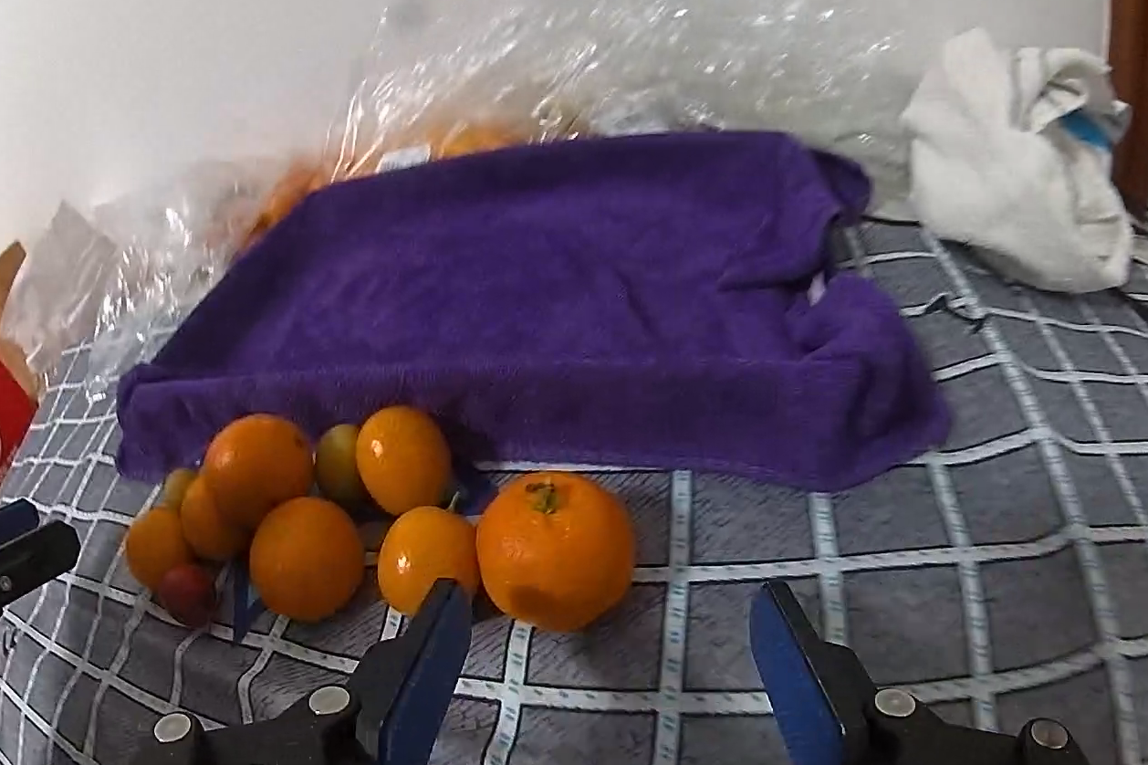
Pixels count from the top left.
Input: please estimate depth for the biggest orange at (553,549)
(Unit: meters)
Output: ~0.135 m
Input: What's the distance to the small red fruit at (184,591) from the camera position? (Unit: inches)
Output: ~6.2 in
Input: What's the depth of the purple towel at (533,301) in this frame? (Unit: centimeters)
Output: ~24.6 cm
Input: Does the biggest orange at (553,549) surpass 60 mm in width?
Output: no
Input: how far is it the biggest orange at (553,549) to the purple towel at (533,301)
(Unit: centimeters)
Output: ~14.5 cm
